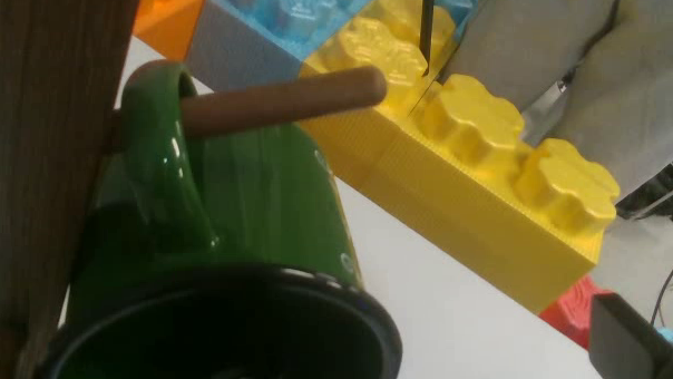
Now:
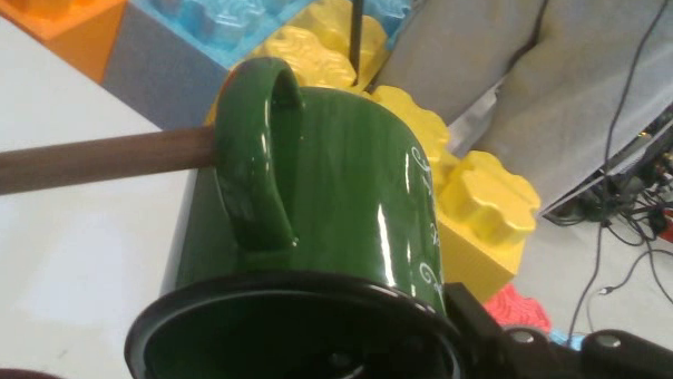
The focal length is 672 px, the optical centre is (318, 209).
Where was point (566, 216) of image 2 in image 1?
[635, 210]
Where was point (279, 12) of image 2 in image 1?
[348, 5]
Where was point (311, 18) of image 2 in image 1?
[381, 9]
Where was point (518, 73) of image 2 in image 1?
[594, 58]
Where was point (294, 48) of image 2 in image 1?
[366, 39]
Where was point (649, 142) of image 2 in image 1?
out of view
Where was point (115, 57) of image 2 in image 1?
[192, 53]
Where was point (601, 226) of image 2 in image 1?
[669, 220]
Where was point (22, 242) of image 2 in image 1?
hidden
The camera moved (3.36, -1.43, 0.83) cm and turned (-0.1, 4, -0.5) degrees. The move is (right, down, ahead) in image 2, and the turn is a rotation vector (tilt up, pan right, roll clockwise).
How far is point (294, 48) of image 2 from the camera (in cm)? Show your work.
Same point in image 1: (366, 39)
Lens distortion: small
Without the rotation = (366, 39) rotated by (0.1, -4, 0.5) degrees = (320, 38)
Parallax in x = 320 - 294 = 26 px
Pixels from centre = 320 - 318 = 2 px
Depth = (focal length × move right - pixels from centre × move ahead) / parallax = (672 × 3.36 - 2 × 0.83) / 26 = (2257.92 - 1.66) / 26 = 2256.26 / 26 = 86.8 cm
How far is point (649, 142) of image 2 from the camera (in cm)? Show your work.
Same point in image 1: out of view, so can't triangulate
Depth ≈ 193.5 cm
